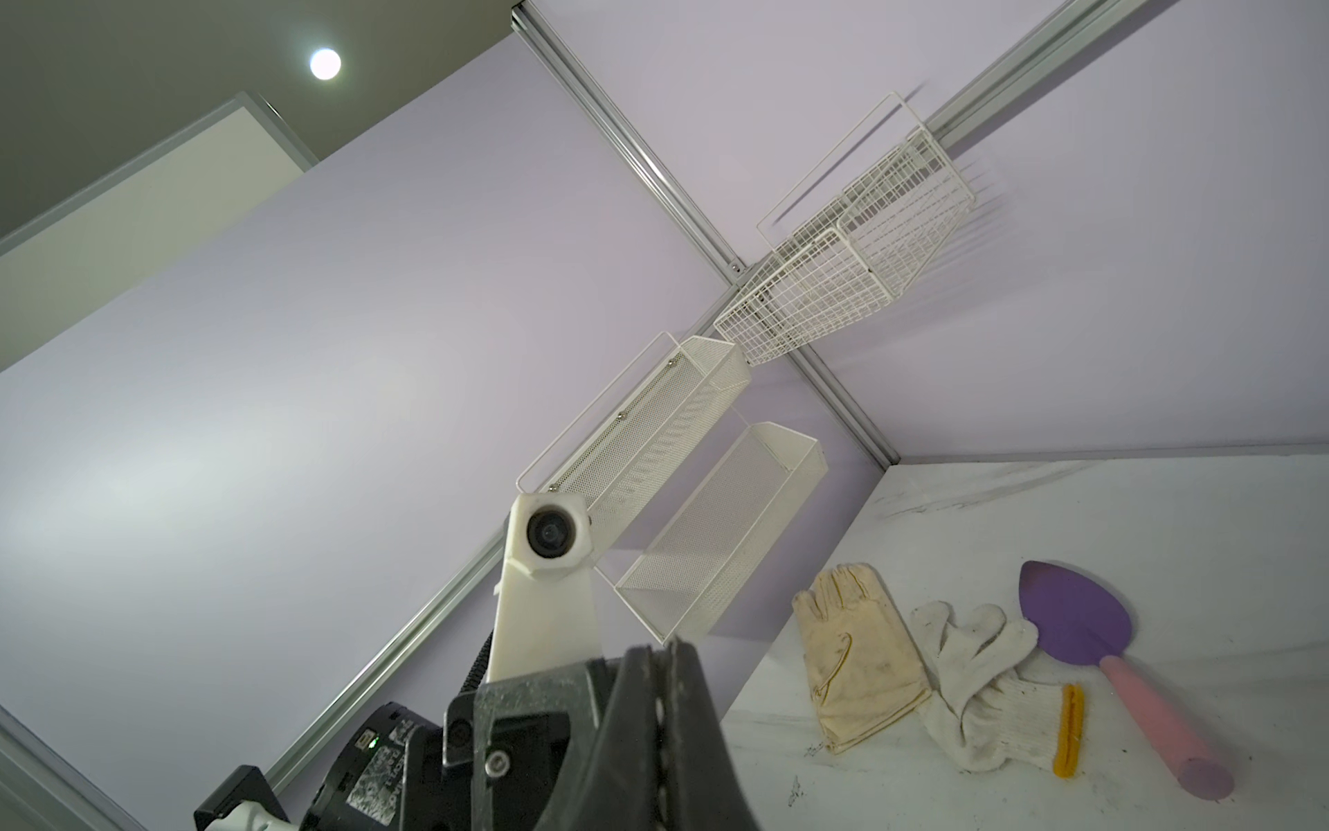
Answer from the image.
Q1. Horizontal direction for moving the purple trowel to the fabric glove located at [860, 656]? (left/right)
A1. Left.

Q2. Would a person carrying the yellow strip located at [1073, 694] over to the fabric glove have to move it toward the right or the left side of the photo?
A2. Left.

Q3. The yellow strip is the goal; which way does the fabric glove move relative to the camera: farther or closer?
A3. Closer.

